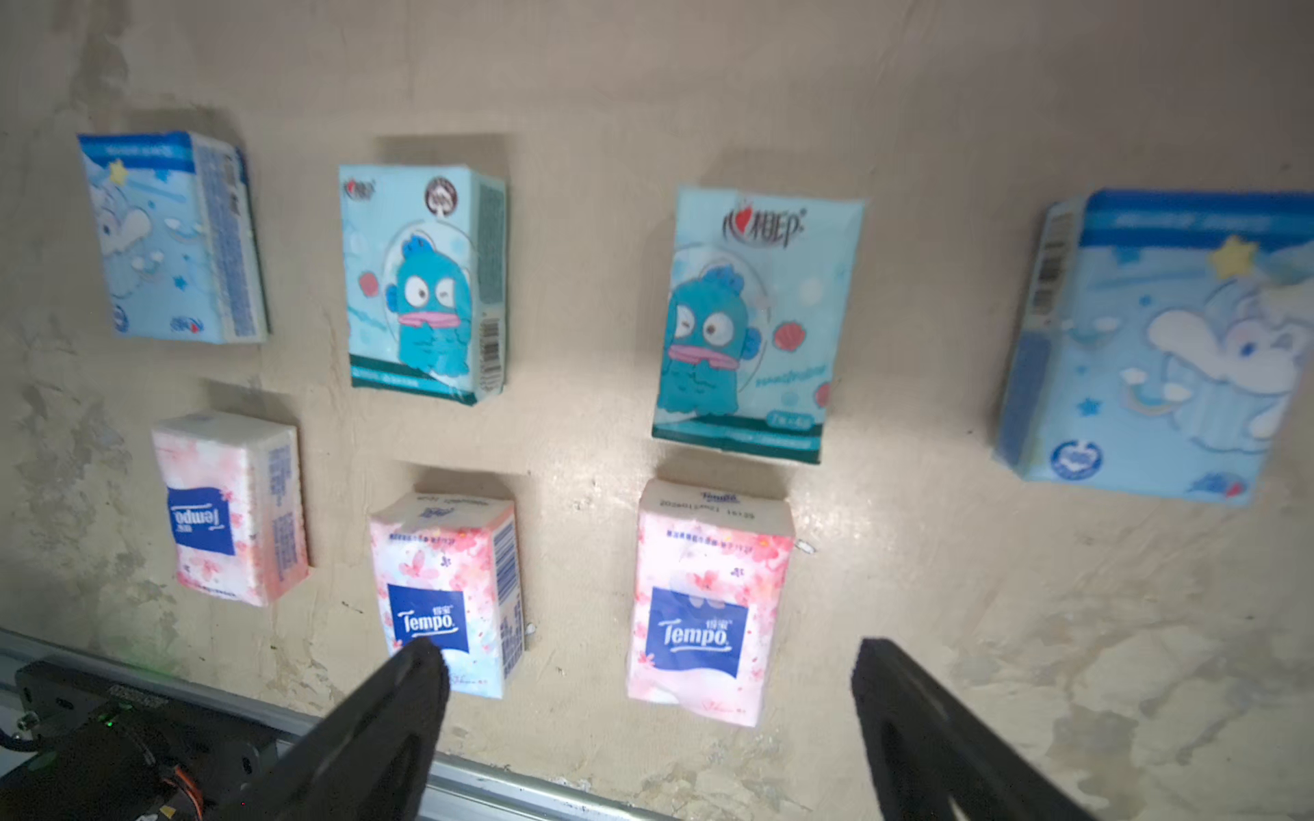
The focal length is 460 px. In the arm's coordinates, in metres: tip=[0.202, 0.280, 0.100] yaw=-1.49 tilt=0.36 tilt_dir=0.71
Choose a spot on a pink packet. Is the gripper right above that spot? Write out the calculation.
Pink packet: at (714, 540)
Going straight down, the gripper lands at: (692, 532)
Error right in the picture ≈ 0.008 m
Error up in the picture ≈ -0.002 m
Picture right, in the arm's axes = (cos(yaw), sin(yaw)) = (cos(-1.49), sin(-1.49)) = (0.081, -0.997)
Picture up, in the arm's axes = (-sin(yaw), cos(yaw)) = (0.997, 0.081)
Move = error right × picture right + error up × picture up = 0.008 × (0.081, -0.997) + (-0.002) × (0.997, 0.081) = (-0.001, -0.008) m
Goal = tip + move = (0.202, 0.280) + (-0.001, -0.008) = (0.201, 0.272) m
Distance to move = √((-0.001)² + (-0.008)²) = 0.008 m
Lined up (within 0.02 m)? 0.008 < 0.02, so yes
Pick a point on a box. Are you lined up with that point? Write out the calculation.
Box: at (1161, 352)
Going straight down, the gripper lands at: (692, 532)
Error right in the picture ≈ 0.118 m
Error up in the picture ≈ 0.060 m
Picture right, in the arm's axes = (cos(yaw), sin(yaw)) = (cos(-1.49), sin(-1.49)) = (0.081, -0.997)
Picture up, in the arm's axes = (-sin(yaw), cos(yaw)) = (0.997, 0.081)
Move = error right × picture right + error up × picture up = 0.118 × (0.081, -0.997) + 0.060 × (0.997, 0.081) = (0.069, -0.113) m
Goal = tip + move = (0.202, 0.280) + (0.069, -0.113) = (0.271, 0.167) m
Distance to move = √(0.069² + (-0.113)²) = 0.132 m
Lined up (within 0.02 m)? 0.132 ≥ 0.02, so no
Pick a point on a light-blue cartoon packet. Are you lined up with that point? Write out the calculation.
Light-blue cartoon packet: at (764, 252)
Going straight down, the gripper lands at: (692, 532)
Error right in the picture ≈ 0.020 m
Error up in the picture ≈ 0.084 m
Picture right, in the arm's axes = (cos(yaw), sin(yaw)) = (cos(-1.49), sin(-1.49)) = (0.081, -0.997)
Picture up, in the arm's axes = (-sin(yaw), cos(yaw)) = (0.997, 0.081)
Move = error right × picture right + error up × picture up = 0.020 × (0.081, -0.997) + 0.084 × (0.997, 0.081) = (0.085, -0.013) m
Goal = tip + move = (0.202, 0.280) + (0.085, -0.013) = (0.287, 0.267) m
Distance to move = √(0.085² + (-0.013)²) = 0.086 m
Lined up (within 0.02 m)? 0.086 ≥ 0.02, so no
